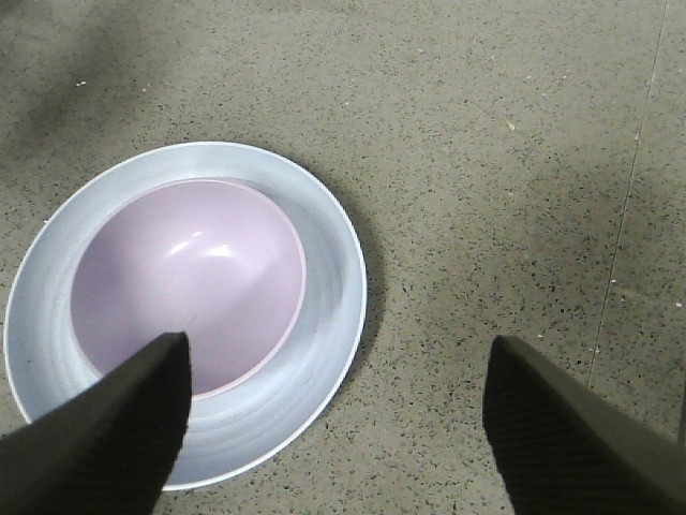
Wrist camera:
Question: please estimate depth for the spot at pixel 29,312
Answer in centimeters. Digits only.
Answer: 32.9

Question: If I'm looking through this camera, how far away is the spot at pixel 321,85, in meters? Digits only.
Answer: 0.443

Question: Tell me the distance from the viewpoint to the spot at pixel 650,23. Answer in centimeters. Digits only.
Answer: 46.1

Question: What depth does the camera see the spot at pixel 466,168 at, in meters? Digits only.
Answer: 0.400

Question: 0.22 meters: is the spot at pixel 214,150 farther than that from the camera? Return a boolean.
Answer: true

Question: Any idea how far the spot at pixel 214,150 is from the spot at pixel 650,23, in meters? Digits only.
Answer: 0.388

